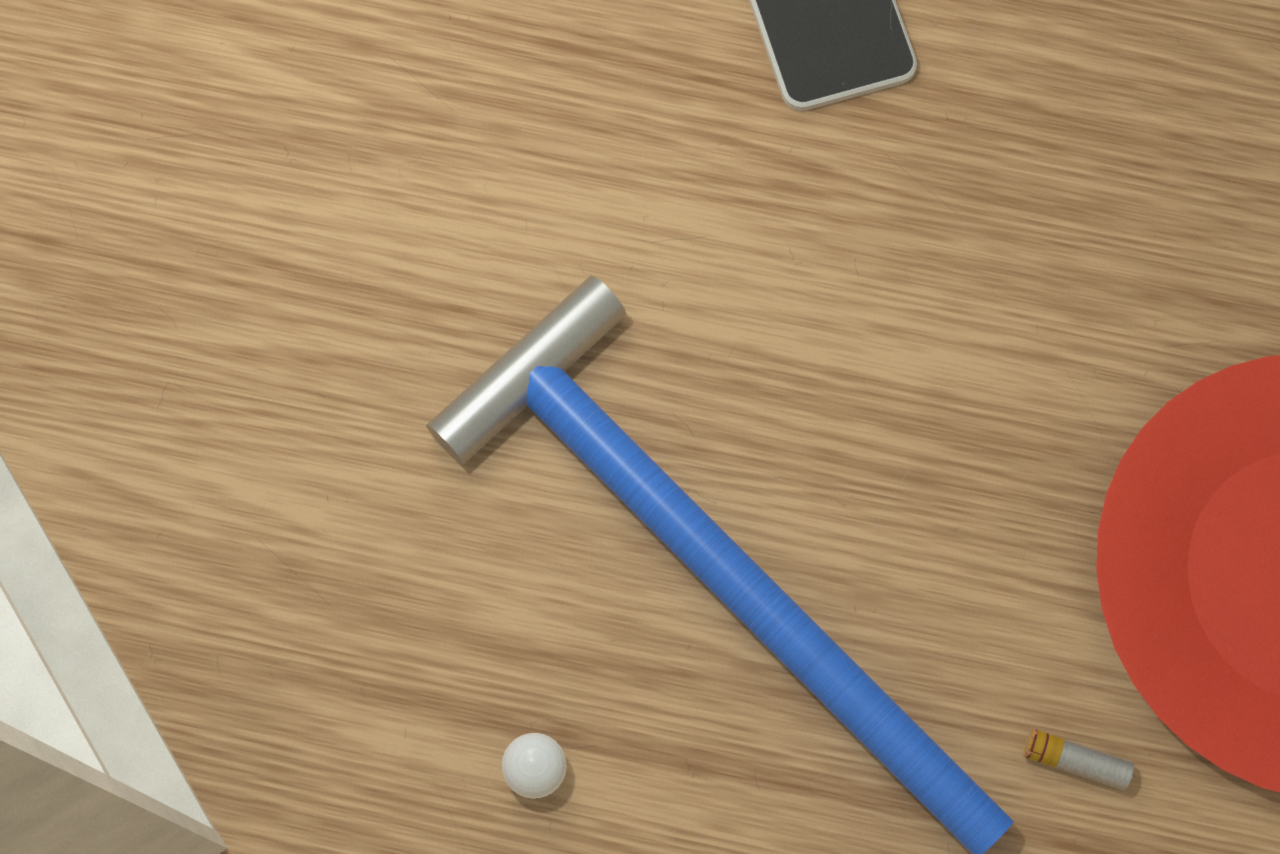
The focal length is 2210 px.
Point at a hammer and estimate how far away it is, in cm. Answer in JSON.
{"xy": [705, 548], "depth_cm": 105.1}
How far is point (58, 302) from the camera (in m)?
1.103
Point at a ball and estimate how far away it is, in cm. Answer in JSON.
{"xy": [534, 765], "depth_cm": 101.8}
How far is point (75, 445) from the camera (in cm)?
108.4
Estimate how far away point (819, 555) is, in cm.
107.7
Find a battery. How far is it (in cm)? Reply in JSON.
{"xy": [1079, 759], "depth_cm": 103.9}
